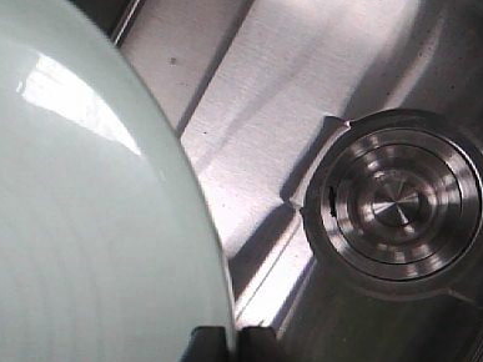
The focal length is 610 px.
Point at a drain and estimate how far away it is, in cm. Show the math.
Pixel: (395, 202)
Edges: (325, 153), (465, 253)
Size in pixels = sqrt((465 - 325)^2 + (253 - 153)^2) = 172 px
Actual size: about 11.7 cm
Depth = focal length * actual size / size in pixels = 610 * 11.7 / 172 = 41.5 cm
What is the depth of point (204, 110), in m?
0.476
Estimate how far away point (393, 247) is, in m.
0.413
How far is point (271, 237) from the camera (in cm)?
44.6
